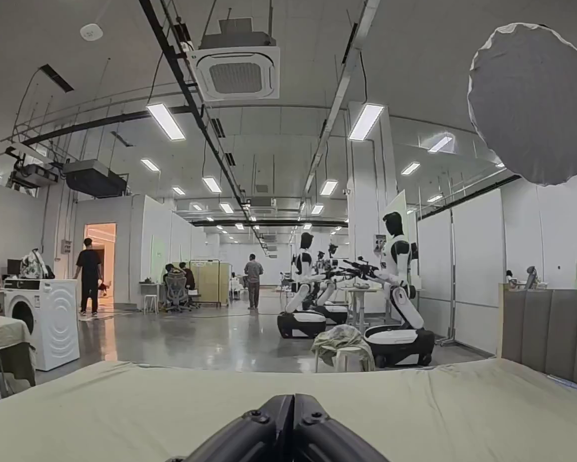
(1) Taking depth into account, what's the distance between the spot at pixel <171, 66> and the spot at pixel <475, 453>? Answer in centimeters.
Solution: 438.1 cm.
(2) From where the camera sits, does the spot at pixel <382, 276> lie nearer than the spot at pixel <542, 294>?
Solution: No.
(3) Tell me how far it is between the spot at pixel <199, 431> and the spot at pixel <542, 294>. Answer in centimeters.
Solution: 135.4 cm.
